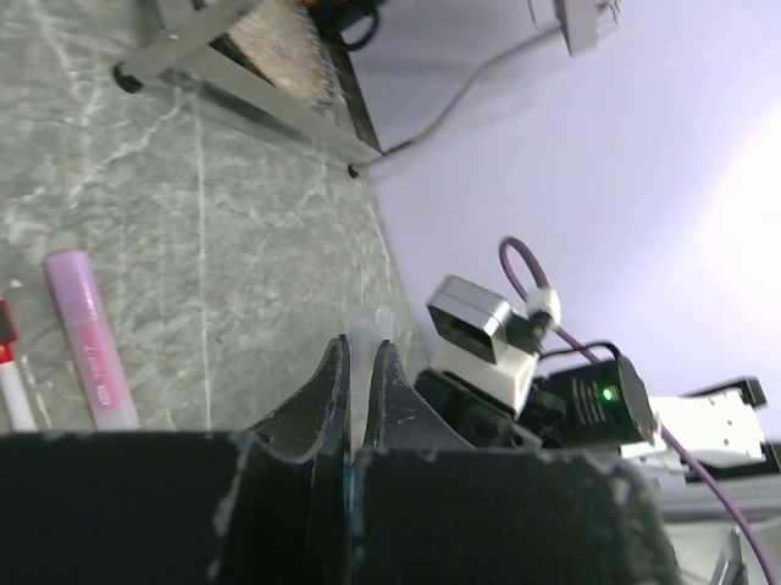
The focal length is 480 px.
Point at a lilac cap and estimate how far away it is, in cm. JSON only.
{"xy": [68, 268], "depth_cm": 28.6}
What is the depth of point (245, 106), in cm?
52.7
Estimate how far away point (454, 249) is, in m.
0.821
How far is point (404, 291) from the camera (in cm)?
81.6
